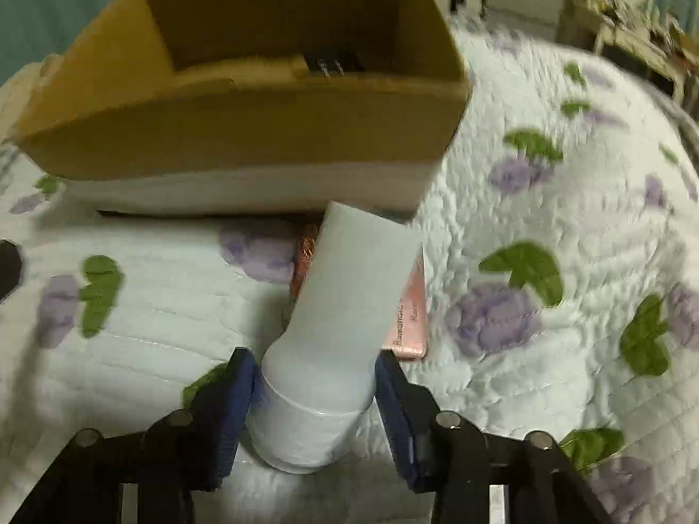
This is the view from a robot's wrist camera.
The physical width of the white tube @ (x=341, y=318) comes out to 3.3 centimetres.
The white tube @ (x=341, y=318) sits 10.2 centimetres from the camera.
